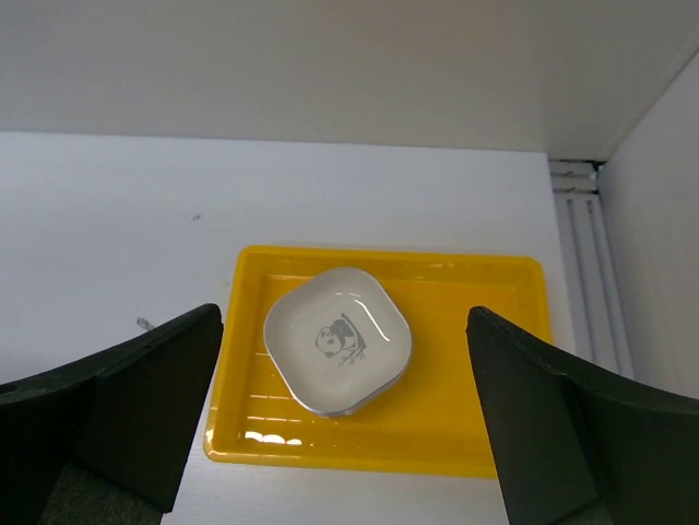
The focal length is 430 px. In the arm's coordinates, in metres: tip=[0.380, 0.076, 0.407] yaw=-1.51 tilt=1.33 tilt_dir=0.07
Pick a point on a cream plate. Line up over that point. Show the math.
Cream plate: pixel (339, 341)
Where the gripper would land: (366, 426)
Offset right in the picture ≈ -0.032 m
Offset up in the picture ≈ 0.090 m
Picture right, in the arm's axes = (cos(yaw), sin(yaw)) = (cos(-1.51), sin(-1.51)) = (0.061, -0.998)
Picture up, in the arm's axes = (-sin(yaw), cos(yaw)) = (0.998, 0.061)
Move = offset right × picture right + offset up × picture up = -0.032 × (0.061, -0.998) + 0.090 × (0.998, 0.061) = (0.088, 0.037) m
New position = tip + move = (0.380, 0.076) + (0.088, 0.037) = (0.468, 0.113) m
Distance to move = √(0.088² + 0.037²) = 0.095 m
Lined up before moving (within 0.02 m)? 0.095 ≥ 0.02, so no
